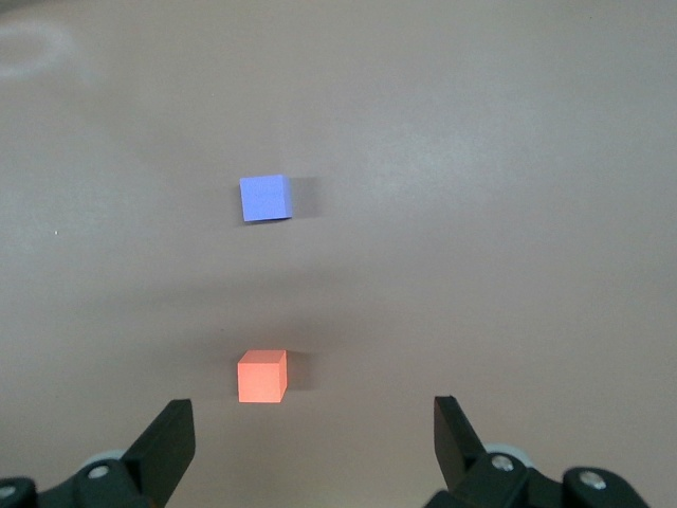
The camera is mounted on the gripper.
What's the sideways correction so the jaws line up with the purple block?
Answer:
The lateral shift required before the jaws line up with the purple block is 9.2 cm left.
From the end effector's own viewpoint, up or down to point at the purple block?
Answer:
The gripper, to aim squarely at the purple block, must move in the image up.
tcp to the purple block along the approach axis, how far
Answer:
The gripper's remaining advance to be level with the purple block is 41.4 cm.
